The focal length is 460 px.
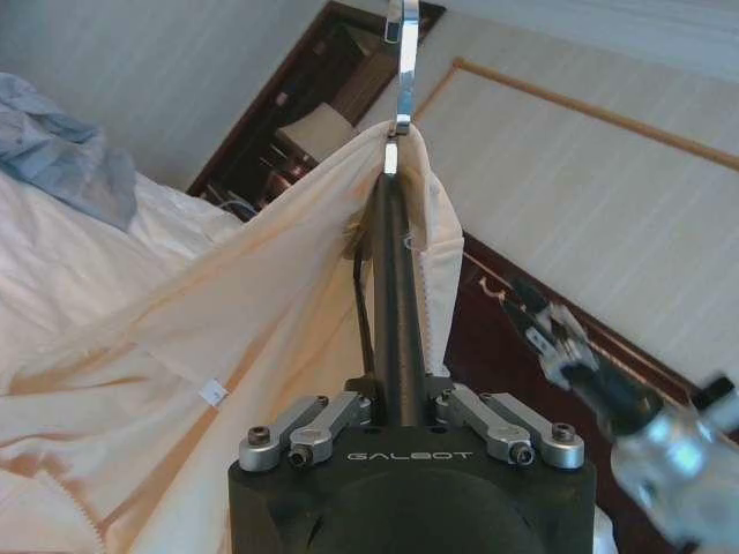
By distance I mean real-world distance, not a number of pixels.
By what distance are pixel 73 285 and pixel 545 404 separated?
1.598 metres

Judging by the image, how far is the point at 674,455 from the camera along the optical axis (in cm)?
43.6

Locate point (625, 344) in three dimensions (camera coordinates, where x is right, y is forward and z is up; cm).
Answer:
(91.4, 164.1, -22.7)

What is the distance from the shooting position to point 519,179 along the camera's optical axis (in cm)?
214.7

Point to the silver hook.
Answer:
(402, 57)

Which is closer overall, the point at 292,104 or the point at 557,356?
the point at 557,356

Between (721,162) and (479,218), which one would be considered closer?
(721,162)

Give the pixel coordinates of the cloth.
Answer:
[219,335]

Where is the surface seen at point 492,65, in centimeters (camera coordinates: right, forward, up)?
(65.1, 246.8, 118.2)

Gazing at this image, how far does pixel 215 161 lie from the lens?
11.806 ft

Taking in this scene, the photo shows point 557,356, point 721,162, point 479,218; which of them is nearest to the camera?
point 557,356

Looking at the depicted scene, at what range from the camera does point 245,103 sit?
359.9cm

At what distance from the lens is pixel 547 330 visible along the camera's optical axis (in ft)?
1.466

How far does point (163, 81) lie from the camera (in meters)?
3.168

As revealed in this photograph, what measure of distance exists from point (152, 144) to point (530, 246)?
9.263 feet

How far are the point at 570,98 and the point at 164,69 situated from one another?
2646mm

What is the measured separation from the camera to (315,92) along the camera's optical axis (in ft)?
12.062

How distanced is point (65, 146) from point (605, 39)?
90.66 inches

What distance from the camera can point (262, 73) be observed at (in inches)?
139.79
